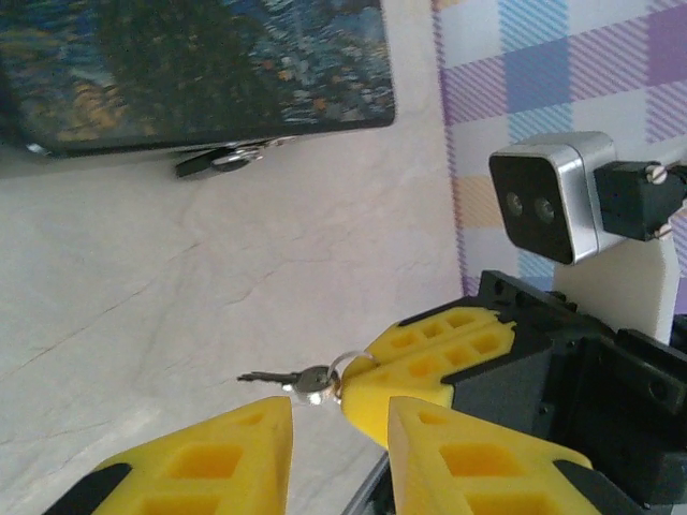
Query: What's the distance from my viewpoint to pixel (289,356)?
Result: ~33.0 cm
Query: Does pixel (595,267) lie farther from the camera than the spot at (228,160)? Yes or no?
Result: no
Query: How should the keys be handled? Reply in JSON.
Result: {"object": "keys", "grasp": "pinch gently by the ring or the key head", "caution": "keep a steady grip so they do not slip"}
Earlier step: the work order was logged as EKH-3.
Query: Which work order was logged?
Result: EKH-3
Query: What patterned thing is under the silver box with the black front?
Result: A checked cloth
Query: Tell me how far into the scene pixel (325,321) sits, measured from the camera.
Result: ~37.1 cm
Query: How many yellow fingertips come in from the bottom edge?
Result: Two yellow fingertips come in from the bottom edge.
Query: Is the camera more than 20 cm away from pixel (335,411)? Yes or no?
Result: yes
